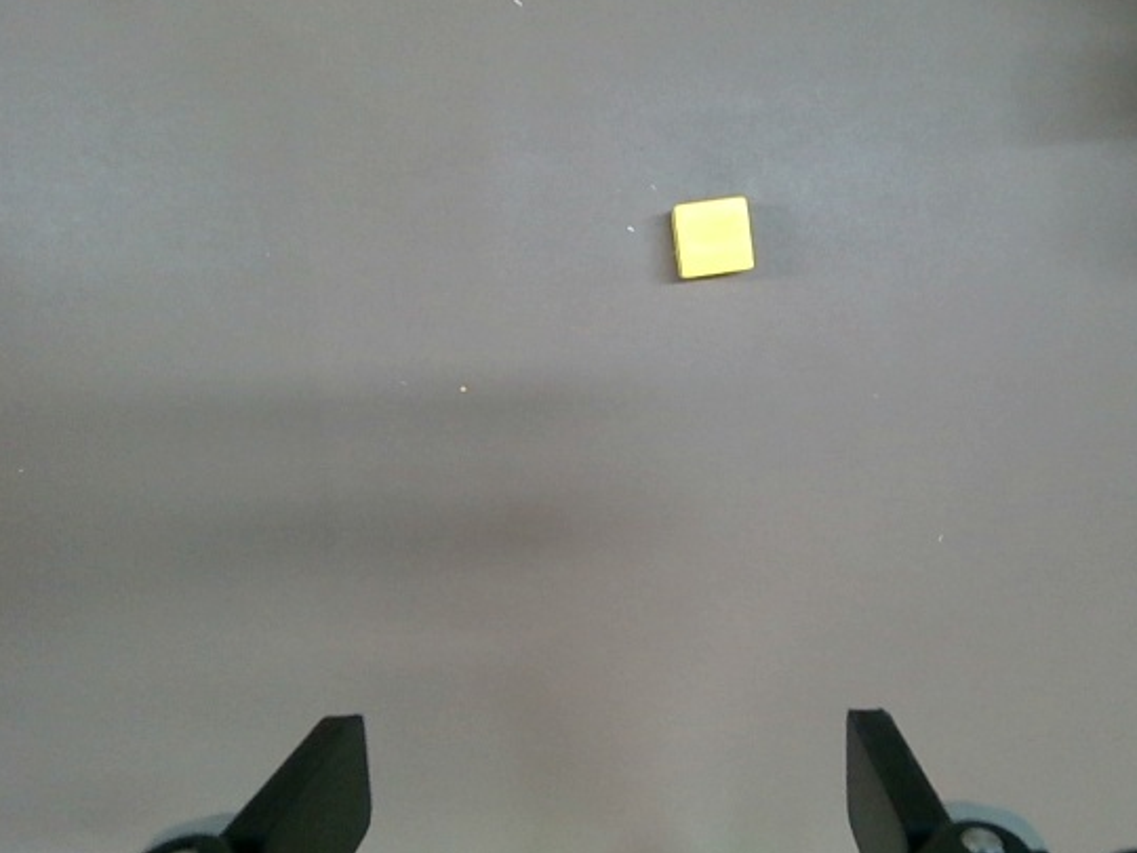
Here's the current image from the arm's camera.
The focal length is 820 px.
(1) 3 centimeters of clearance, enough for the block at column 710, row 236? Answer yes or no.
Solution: No
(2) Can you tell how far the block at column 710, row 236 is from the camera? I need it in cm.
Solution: Around 55.8 centimeters.
